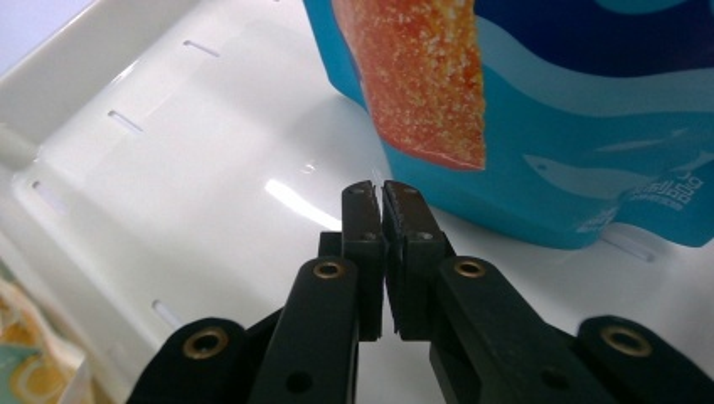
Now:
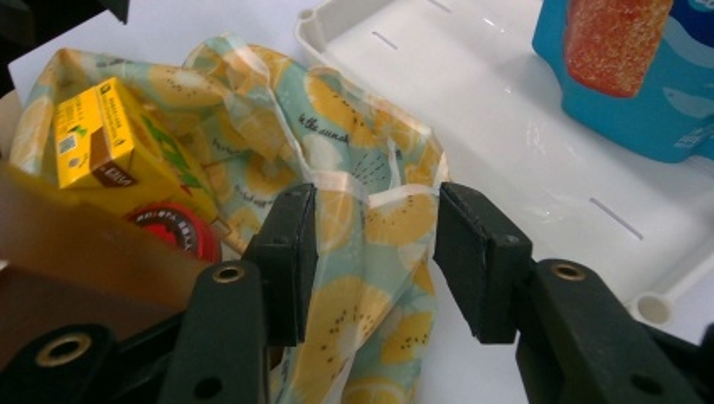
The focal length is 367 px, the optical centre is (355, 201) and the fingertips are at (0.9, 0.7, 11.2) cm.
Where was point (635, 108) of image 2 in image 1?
[495, 186]
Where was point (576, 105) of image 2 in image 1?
[411, 179]
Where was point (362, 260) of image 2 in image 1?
out of view
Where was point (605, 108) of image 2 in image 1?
[448, 184]
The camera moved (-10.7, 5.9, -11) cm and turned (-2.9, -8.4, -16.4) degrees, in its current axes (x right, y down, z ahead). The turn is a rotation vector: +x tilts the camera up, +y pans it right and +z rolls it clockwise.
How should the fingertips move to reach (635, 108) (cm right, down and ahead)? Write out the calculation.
In image 1: (495, 186)
Lens distortion: small
Without the rotation = (495, 186) rotated by (2.9, 8.4, 16.4) degrees = (561, 217)
Disparity in y = 217 - 108 = 109 px
Pixels from centre = 217 - 201 = 16 px
Depth = (focal length × move down - pixels from centre × move ahead) / disparity = (367 × 5.9 - 16 × (-11)) / 109 = (2165.3 - (-176)) / 109 = 2341.3 / 109 = 21.5 cm
Right of the camera ≈ 16.5 cm
Down from the camera ≈ -5.6 cm
Offset = (right, down, depth) - fingertips = (16.5, -5.6, 21.5) - (0.9, 0.7, 11.2) = (15.6, -6.3, 10.3) cm
If I closed now, would that point be between the fingertips? no
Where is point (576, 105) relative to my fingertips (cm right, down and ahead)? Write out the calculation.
In image 1: (411, 179)
Lens distortion: small
Without the rotation = (411, 179) rotated by (2.9, 8.4, 16.4) degrees = (474, 185)
Disparity in x = 474 - 576 = -102 px
Pixels from centre = 474 - 355 = 119 px
Depth = (focal length × move right - pixels from centre × move ahead) / disparity = (367 × (-10.7) - 119 × (-11)) / (-102) = (-3926.9 - (-1309)) / (-102) = -2617.9 / (-102) = 25.7 cm
Right of the camera = (x - centre x) × depth / focal length = (576 - 355) × 25.7 / 367 = 15.5 cm
Down from the camera = (y - centre y) × depth / focal length = (105 - 201) × 25.7 / 367 = -6.7 cm
Offset = (right, down, depth) - fingertips = (15.5, -6.7, 25.7) - (0.9, 0.7, 11.2) = (14.6, -7.4, 14.5) cm
If I closed now, would that point be between the fingertips? no
